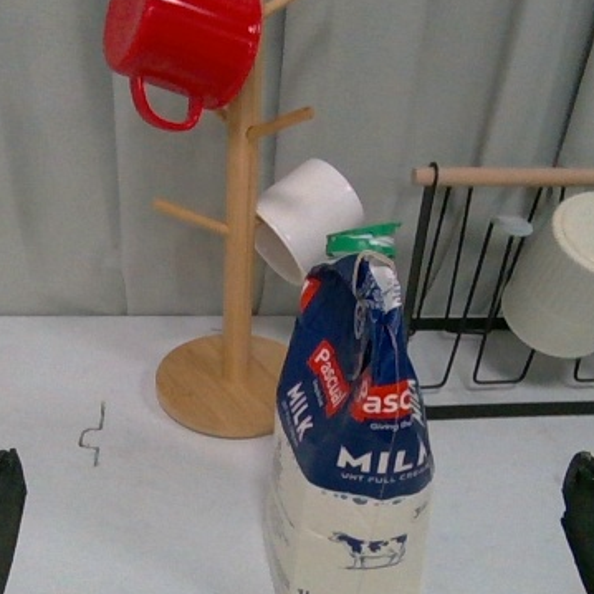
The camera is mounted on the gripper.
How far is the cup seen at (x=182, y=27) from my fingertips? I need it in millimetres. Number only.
308
